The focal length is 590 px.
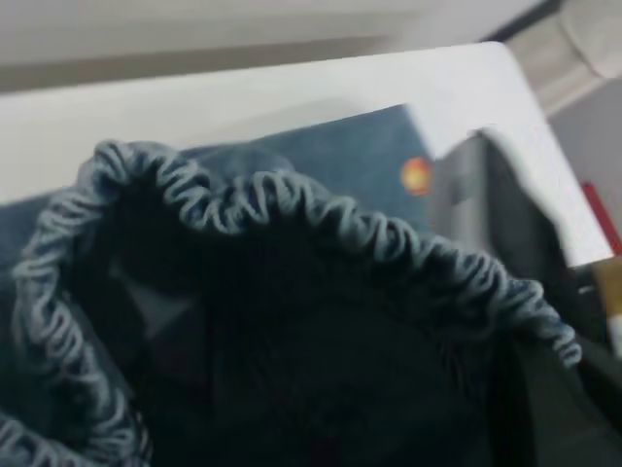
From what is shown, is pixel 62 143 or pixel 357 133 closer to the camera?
pixel 62 143

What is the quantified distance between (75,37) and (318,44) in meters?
0.33

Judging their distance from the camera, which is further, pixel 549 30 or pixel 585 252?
pixel 549 30

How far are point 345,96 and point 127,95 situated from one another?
18.9 cm

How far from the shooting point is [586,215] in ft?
2.26

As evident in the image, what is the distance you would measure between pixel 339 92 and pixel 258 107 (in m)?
0.09

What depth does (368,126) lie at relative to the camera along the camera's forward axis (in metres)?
0.47

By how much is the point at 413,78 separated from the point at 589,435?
1.632 ft

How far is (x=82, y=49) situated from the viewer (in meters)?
0.38

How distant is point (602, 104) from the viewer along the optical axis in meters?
1.37

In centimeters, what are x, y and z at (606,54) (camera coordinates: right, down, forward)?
(49.7, -31.9, 103.3)

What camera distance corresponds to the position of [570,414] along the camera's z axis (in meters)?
0.09

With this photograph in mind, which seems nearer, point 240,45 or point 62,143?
point 62,143

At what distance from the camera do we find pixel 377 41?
0.74 m

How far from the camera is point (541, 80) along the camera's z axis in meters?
1.10

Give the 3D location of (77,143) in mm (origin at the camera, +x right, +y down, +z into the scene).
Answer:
(-120, -49, 300)

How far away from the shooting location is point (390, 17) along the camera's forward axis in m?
0.69
